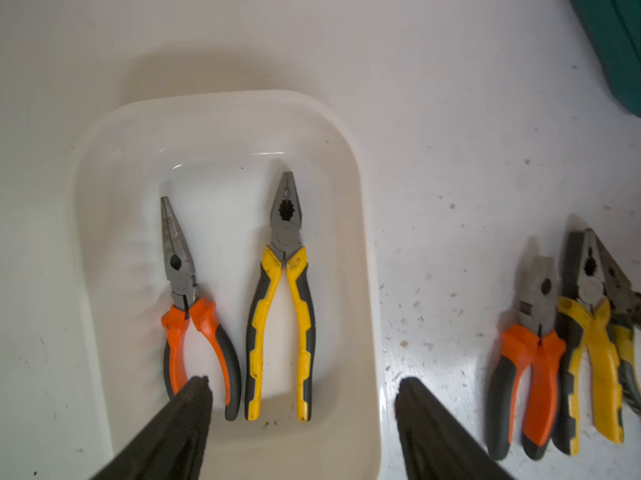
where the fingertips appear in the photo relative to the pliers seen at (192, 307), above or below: Below.
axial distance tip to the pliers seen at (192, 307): 9.3 centimeters.
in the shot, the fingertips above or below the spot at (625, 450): Above.
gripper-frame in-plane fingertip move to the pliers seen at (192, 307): 8.3 centimeters left and 4.4 centimeters down.
